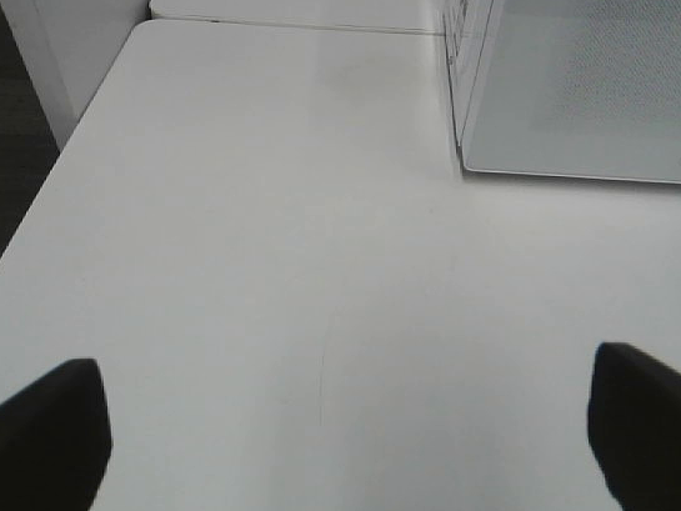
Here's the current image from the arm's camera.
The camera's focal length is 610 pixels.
1. I need to know: is point (326, 291) nearer the camera than point (258, 155) is?
Yes
2. Along the viewing direction, how far away is point (384, 384)? Reply in plain English.
Depth: 40.2 cm.
3. Tell me which of point (436, 140) and point (10, 153) is more distant from the lens. Reply in plain English.
The more distant is point (10, 153).
4. In this picture, how far from the camera is point (106, 455)? Reply in plain English.
It's about 12.3 cm away.
5. Find the distance between point (436, 140) and point (106, 455). Reply in plain English.
The distance is about 48.7 cm.
